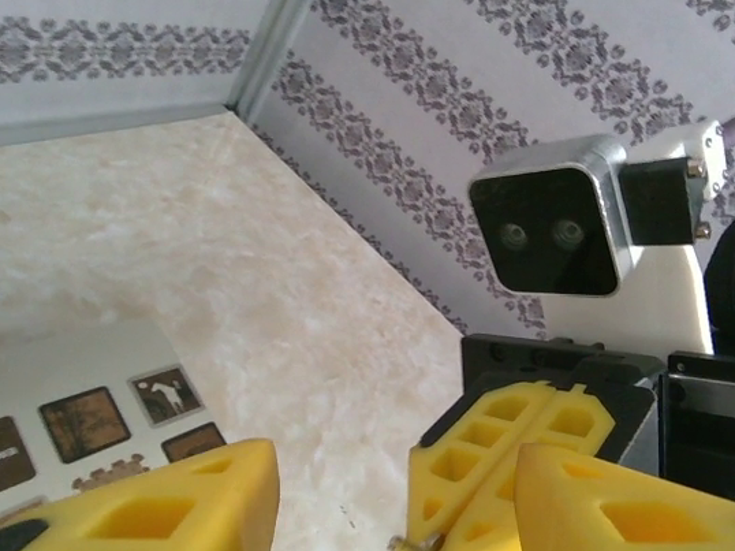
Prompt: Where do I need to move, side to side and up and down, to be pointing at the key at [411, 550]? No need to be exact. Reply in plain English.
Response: Slide 0 cm right and 3 cm down.

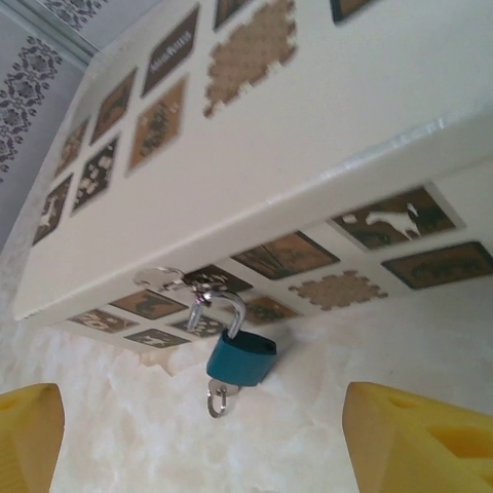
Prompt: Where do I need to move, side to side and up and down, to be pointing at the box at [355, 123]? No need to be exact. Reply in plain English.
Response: Slide 3 cm right and 6 cm up.

